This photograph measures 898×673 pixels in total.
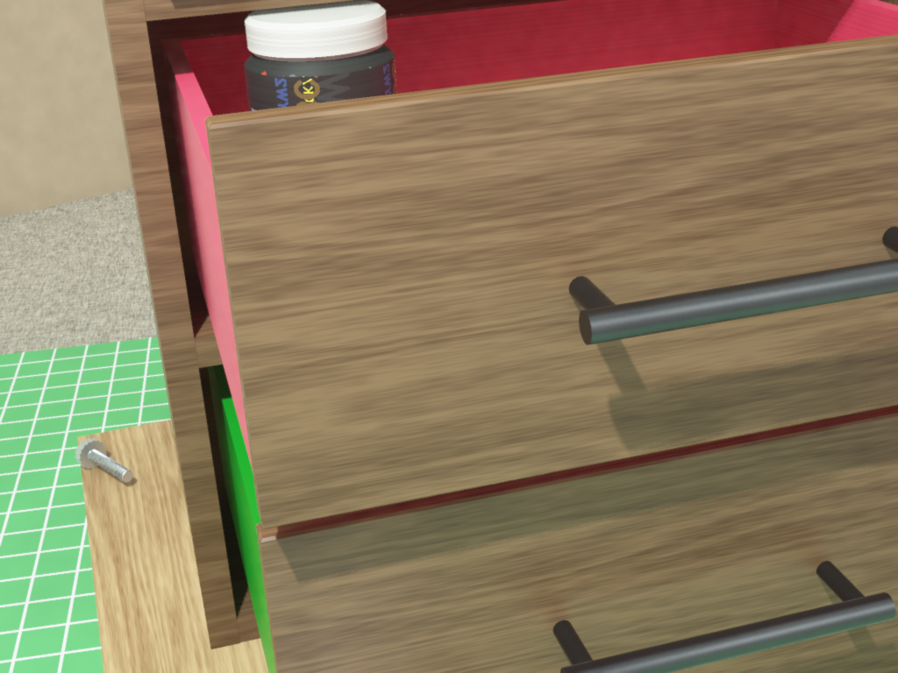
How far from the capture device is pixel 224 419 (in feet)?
1.991

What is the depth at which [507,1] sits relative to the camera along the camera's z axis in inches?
31.62

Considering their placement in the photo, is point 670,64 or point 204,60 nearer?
point 670,64

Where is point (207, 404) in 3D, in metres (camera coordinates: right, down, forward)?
(-0.161, 0.045, 0.833)

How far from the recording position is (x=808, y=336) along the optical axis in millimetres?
442

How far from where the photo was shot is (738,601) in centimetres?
51.3

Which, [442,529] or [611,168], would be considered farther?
[442,529]

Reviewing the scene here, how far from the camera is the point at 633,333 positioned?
379 millimetres

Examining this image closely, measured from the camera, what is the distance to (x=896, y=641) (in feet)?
1.798

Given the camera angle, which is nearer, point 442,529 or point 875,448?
point 442,529

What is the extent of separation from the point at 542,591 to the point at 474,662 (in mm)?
39

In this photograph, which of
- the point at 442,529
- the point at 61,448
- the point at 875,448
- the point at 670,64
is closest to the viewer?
the point at 670,64

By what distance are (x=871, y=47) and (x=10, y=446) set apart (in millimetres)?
623

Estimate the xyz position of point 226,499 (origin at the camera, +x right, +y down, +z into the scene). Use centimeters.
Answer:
(-12.9, 9.5, 72.3)

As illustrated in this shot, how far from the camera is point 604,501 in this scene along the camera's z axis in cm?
47.3

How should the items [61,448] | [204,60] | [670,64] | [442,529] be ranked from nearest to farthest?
1. [670,64]
2. [442,529]
3. [204,60]
4. [61,448]

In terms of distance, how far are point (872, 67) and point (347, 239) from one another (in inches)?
7.09

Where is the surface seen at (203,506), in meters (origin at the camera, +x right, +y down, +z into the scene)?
(-0.116, 0.081, 0.591)

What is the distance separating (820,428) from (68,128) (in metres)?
3.199

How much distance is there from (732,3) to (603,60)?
78mm

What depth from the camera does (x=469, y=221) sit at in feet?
1.272

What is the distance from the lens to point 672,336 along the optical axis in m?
0.426

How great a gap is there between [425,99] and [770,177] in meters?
0.122
